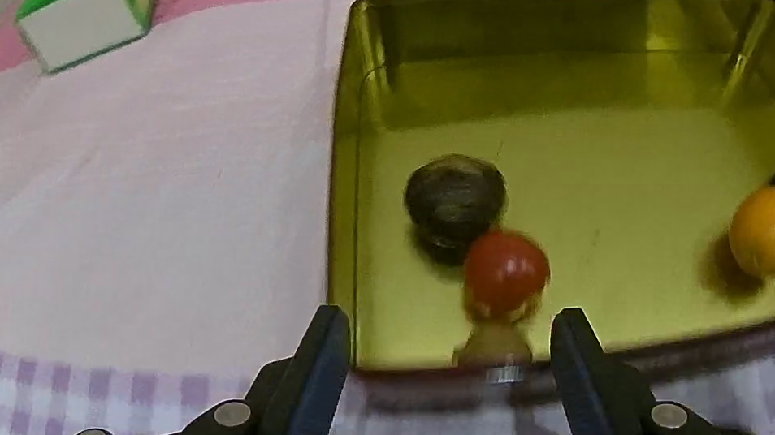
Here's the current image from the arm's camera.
**If the red tomato seen at (x=506, y=270) were knocked straight sideways toward the closer of the photo's left and right edges, which edge would it head for, left or right?**
Right.

**Pushing it toward the image centre, which direction does the gold tray seen at (x=628, y=113) go: left or right?**
Left.

**After a quarter turn to the right, which edge would the red tomato seen at (x=506, y=270) be closer to, the bottom or top?**
Bottom.

